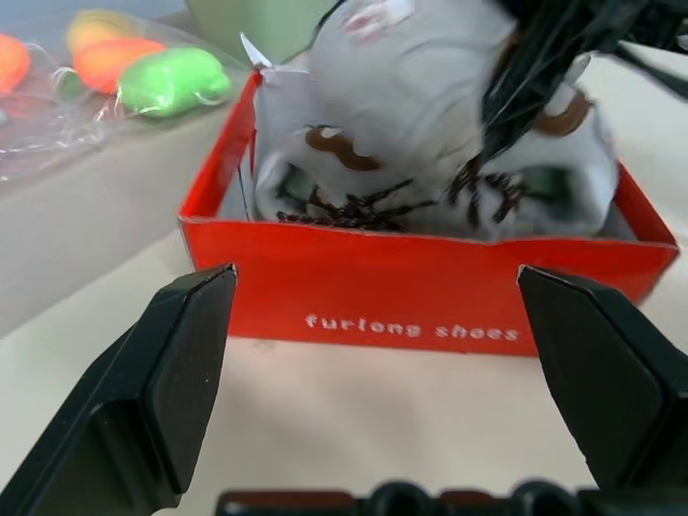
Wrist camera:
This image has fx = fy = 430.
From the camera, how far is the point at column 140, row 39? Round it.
0.43 m
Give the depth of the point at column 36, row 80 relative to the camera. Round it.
0.39 m
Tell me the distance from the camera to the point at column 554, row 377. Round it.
0.09 m
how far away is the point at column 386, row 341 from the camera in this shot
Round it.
0.21 m
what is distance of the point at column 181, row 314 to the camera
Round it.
0.07 m
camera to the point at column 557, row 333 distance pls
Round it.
0.09 m
